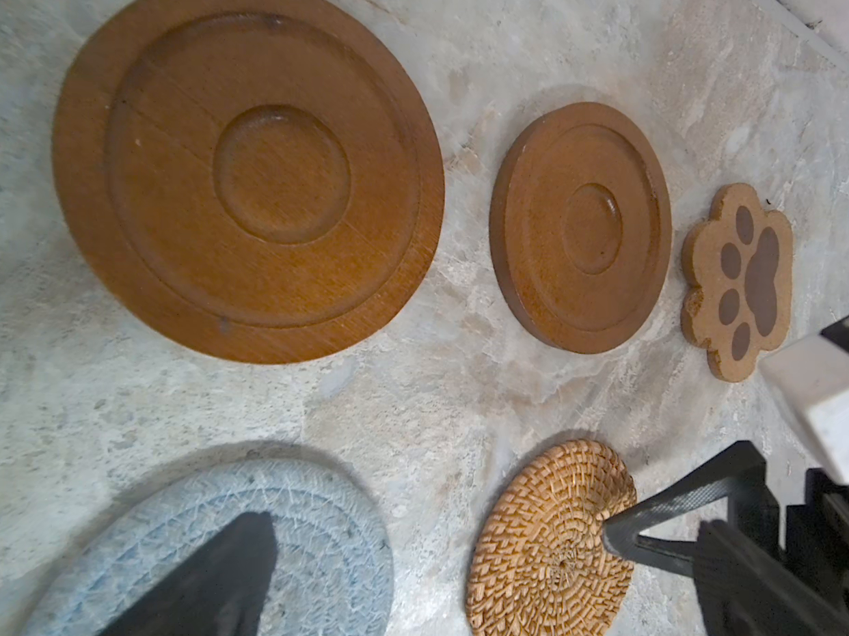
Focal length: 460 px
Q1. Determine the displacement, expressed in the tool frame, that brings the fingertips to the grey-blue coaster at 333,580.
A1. 5.3 cm left, 7.5 cm down, 3.9 cm forward.

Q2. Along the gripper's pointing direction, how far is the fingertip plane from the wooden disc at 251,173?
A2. Approx. 8.0 cm.

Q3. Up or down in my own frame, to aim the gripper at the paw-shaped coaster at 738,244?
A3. Down.

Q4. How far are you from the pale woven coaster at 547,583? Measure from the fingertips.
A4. Approx. 15.5 cm.

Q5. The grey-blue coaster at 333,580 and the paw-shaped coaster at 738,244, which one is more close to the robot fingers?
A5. The grey-blue coaster.

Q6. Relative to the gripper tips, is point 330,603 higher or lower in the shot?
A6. Lower.

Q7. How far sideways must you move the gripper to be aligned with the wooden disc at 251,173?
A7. 7.1 cm left.

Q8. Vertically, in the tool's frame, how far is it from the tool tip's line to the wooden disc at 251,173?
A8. 4.9 cm up.

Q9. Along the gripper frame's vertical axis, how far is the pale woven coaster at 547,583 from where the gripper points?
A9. 13.4 cm down.

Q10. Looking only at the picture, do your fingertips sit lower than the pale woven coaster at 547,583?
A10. No.

